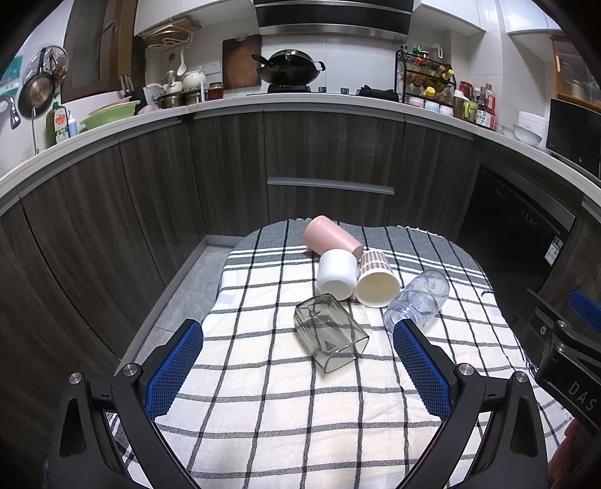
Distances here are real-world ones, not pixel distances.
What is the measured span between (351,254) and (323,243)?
6.7 cm

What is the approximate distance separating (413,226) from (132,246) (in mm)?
1245

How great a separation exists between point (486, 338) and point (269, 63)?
47.70 inches

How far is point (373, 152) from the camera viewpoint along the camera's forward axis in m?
0.880

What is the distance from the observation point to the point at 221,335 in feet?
1.045

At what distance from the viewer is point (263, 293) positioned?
1.289ft

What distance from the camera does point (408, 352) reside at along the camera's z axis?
8.9 centimetres

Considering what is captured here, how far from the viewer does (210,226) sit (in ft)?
4.062

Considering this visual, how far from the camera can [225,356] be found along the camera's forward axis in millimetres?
290

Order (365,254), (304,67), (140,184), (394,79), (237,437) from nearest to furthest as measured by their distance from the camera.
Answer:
1. (237,437)
2. (365,254)
3. (140,184)
4. (304,67)
5. (394,79)

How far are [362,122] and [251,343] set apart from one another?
89.8 cm

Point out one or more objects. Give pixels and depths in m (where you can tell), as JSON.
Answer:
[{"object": "clear bottle-like cup", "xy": [417, 299]}, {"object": "checked cloth", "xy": [263, 395], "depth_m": 0.246}, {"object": "floor", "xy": [180, 286], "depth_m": 1.067}, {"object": "smoky square glass", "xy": [329, 335]}, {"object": "white cup", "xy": [336, 274], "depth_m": 0.350}, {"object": "patterned paper cup", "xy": [376, 278], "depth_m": 0.342}]

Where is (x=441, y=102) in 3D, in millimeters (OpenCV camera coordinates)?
(792, -843, 885)

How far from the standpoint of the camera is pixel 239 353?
295 millimetres

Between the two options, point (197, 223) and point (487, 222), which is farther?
point (197, 223)

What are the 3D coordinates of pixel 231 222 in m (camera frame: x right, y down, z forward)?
(-0.355, -0.178, 1.197)

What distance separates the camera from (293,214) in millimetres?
1121

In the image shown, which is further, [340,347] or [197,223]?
[197,223]
